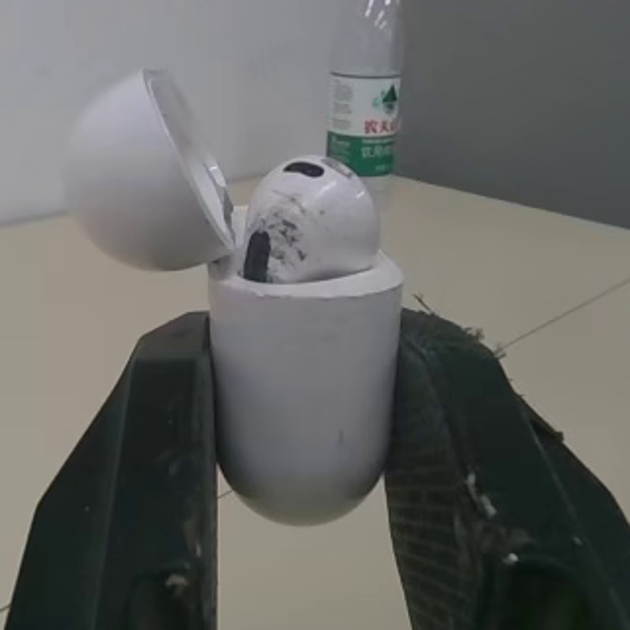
Question: width of the lid at [146, 191], in centimeters?
Answer: 1.5 cm

